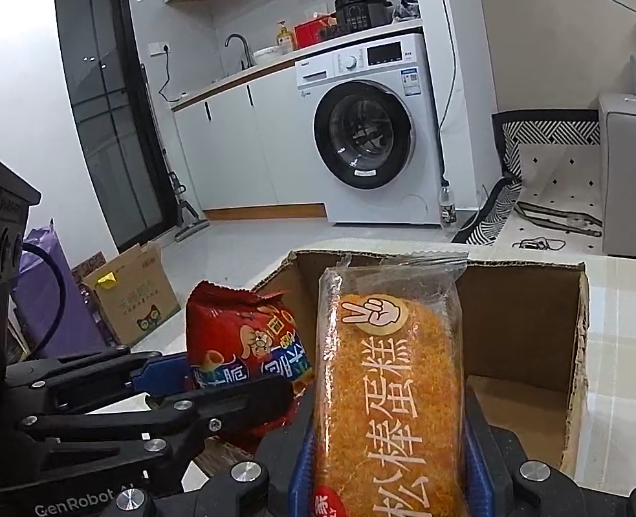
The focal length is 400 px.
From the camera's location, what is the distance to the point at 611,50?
146.1 cm

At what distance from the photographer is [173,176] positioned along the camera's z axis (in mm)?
2937

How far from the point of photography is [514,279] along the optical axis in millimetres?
212

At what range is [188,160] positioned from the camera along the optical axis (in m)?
2.949

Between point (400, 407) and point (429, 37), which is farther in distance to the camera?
point (429, 37)

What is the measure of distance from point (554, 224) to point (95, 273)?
2052mm

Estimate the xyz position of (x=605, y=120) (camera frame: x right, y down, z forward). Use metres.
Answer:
(0.967, -0.523, 1.055)

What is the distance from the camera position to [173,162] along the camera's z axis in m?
2.907

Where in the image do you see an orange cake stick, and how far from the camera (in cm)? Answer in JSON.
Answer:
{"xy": [390, 409], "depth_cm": 9.1}

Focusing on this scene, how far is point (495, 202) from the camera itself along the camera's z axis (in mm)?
1946

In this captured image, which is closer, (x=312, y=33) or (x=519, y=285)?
(x=519, y=285)

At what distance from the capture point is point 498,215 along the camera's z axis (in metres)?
1.823

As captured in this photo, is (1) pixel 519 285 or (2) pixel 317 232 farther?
(2) pixel 317 232

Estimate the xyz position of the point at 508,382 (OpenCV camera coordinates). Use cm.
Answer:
(13.7, 8.9, 25.3)

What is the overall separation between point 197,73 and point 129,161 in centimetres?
86.9

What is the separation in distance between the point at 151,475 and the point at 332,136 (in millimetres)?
2024

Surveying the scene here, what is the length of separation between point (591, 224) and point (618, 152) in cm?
53.9

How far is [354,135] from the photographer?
2.027 meters
